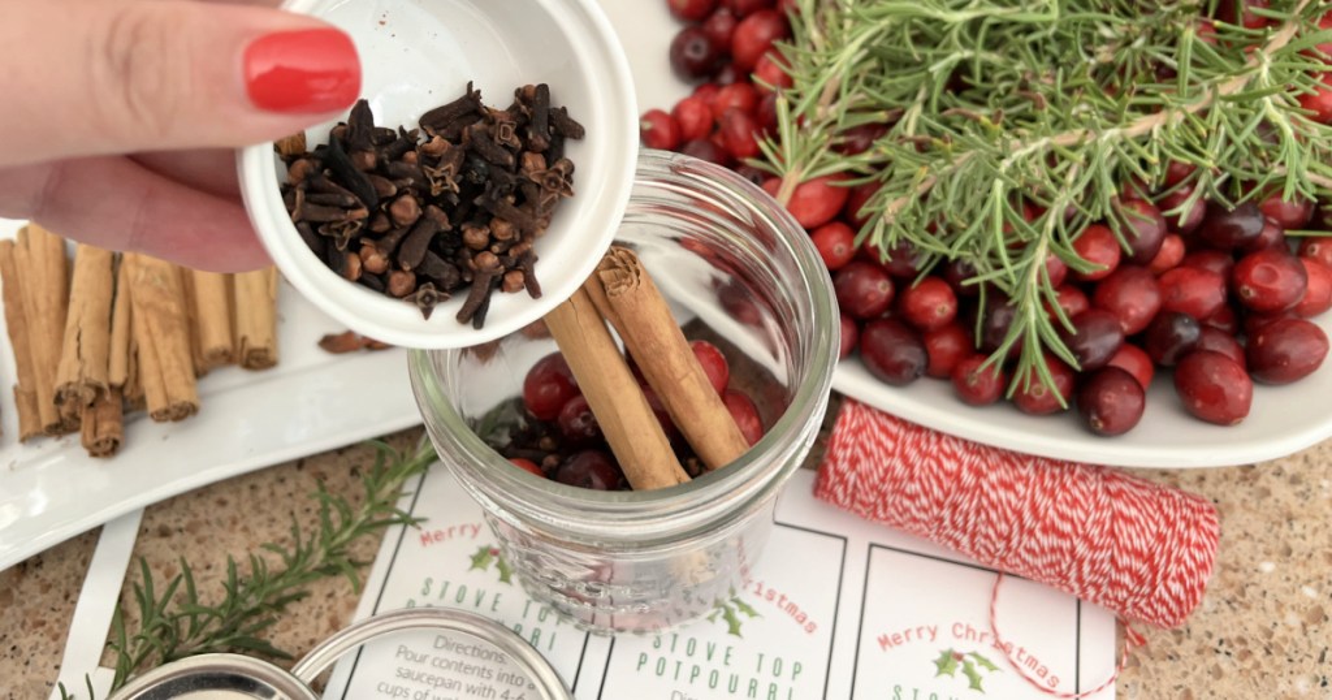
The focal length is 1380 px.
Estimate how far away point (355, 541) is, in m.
0.361
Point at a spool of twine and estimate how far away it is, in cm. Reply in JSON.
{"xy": [1028, 513], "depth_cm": 34.2}
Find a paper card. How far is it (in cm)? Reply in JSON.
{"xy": [753, 635], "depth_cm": 34.9}
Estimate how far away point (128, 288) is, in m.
0.377
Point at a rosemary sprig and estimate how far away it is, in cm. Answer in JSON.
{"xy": [264, 578], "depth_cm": 34.7}
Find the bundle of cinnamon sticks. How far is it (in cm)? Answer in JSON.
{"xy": [654, 362], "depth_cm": 30.2}
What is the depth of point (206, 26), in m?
0.232
